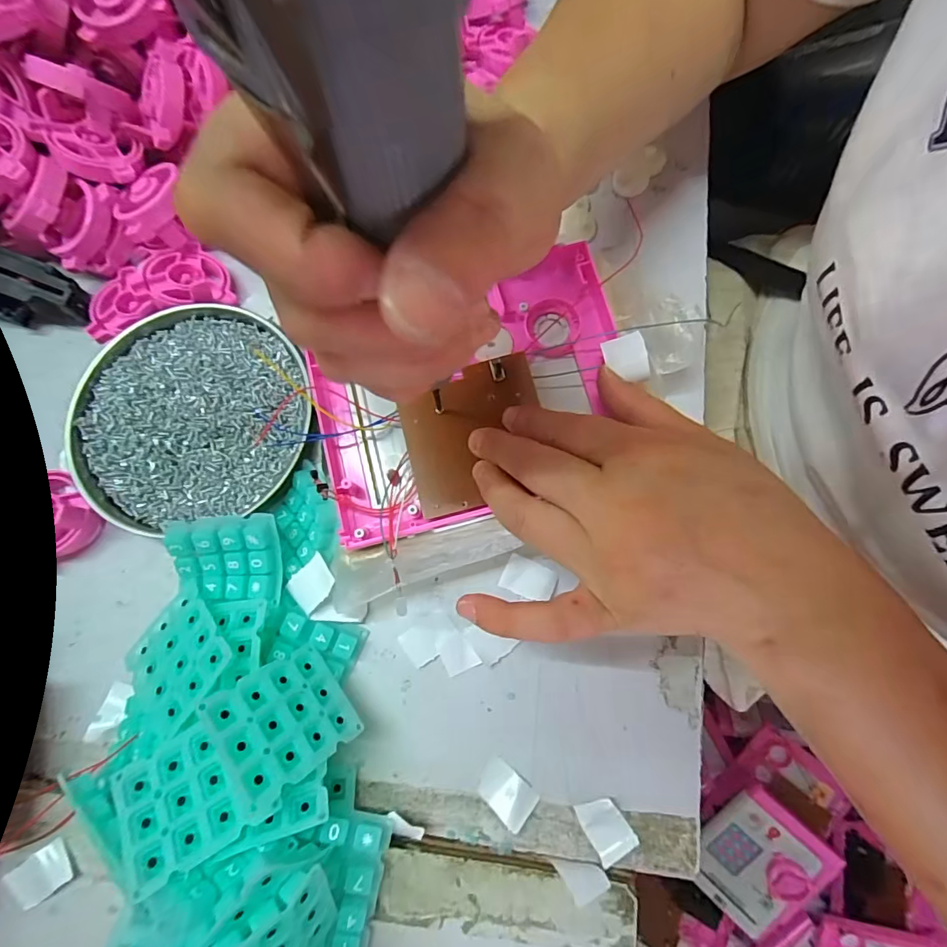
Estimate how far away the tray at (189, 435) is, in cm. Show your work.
Edges: (66, 421), (313, 421)
True span ≈ 14.6 cm
Apparent span = 313 - 66 = 247 px
Focal length ≈ 480 px
Depth = focal length · true span / apparent span = 480 · 14.6 / 247 = 28.4 cm
